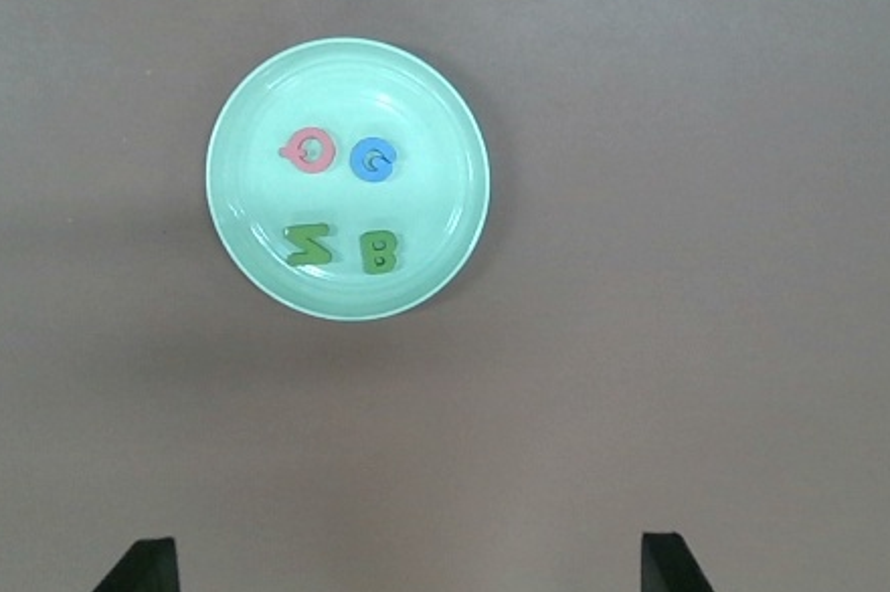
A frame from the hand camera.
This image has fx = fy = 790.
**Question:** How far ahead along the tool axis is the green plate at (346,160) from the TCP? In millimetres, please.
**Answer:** 414 mm

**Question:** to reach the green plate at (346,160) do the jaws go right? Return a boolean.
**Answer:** False

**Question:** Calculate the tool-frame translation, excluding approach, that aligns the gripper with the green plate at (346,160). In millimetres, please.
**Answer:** Left by 68 mm / up by 87 mm

